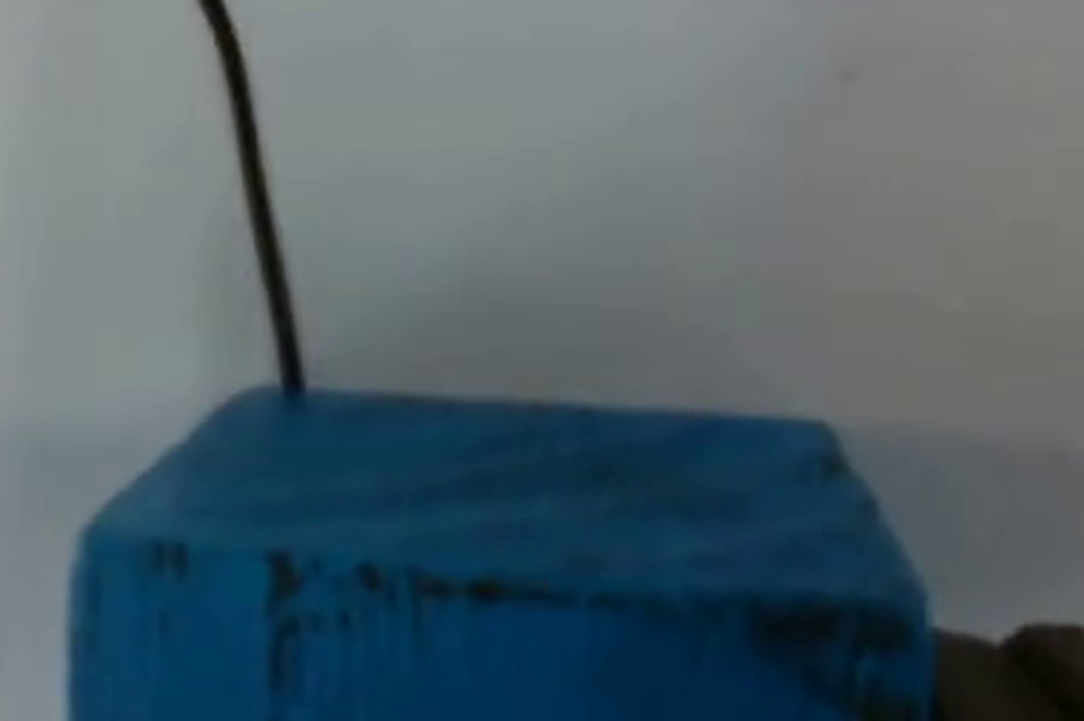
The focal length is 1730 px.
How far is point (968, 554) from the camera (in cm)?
14.1
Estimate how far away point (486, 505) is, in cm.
11.4
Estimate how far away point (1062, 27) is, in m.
0.14
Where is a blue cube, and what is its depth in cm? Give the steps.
Position in the image: (423, 659)
Endpoints: (72, 656), (931, 656)
Apparent span = 931 - 72 = 859 px
Physical span ~ 5.0 cm
Depth = focal length * physical span / apparent span = 1730 * 5.0 / 859 = 10.1 cm
